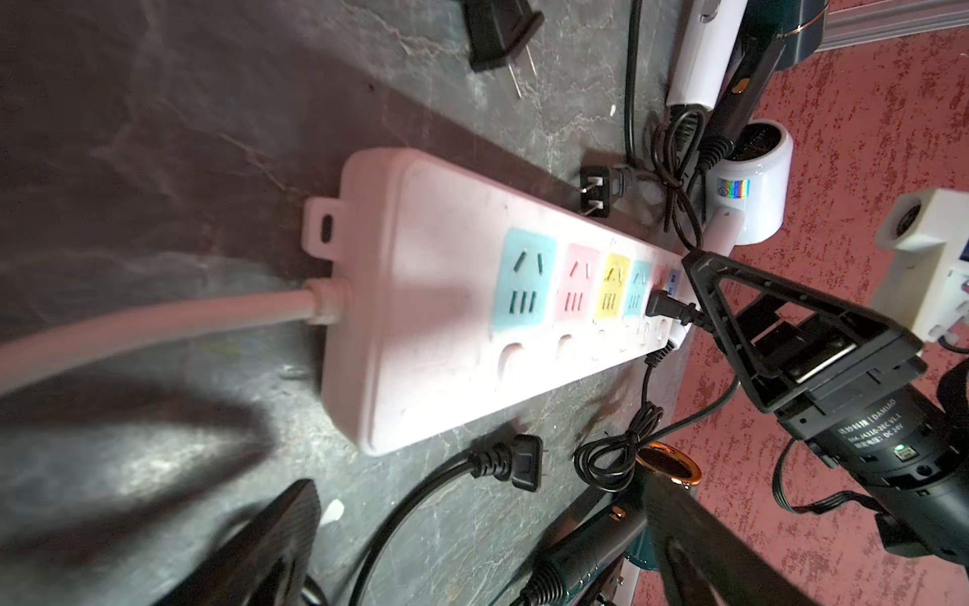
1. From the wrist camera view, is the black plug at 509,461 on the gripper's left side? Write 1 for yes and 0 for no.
0
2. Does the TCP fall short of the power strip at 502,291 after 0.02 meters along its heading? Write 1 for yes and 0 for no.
1
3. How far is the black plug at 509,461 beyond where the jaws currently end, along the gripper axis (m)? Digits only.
0.065
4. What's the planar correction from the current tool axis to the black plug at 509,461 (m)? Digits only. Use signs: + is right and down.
(0.015, 0.067)
